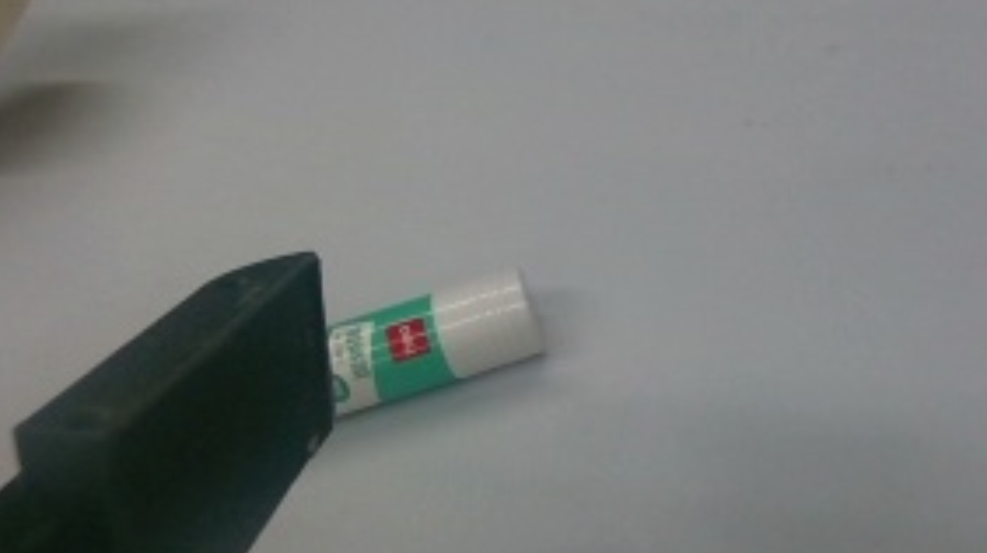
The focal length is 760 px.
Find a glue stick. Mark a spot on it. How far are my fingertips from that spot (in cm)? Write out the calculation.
Where the fingertips would meet: pixel (667, 277), depth ≈ 11.2 cm
Glue stick: pixel (456, 330), depth ≈ 20.2 cm
Forward = object depth - fingertip depth = 20.2 - 11.2 = 9.0 cm
Right of the fingertips ≈ -4.9 cm
Down from the fingertips ≈ 1.9 cm
Straight-line distance = √(forward² + right² + down²) = √(9.0² + (-4.9)² + 1.9²) = 10.4 cm
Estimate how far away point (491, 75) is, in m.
0.31
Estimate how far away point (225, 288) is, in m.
0.08
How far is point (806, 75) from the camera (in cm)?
27.9
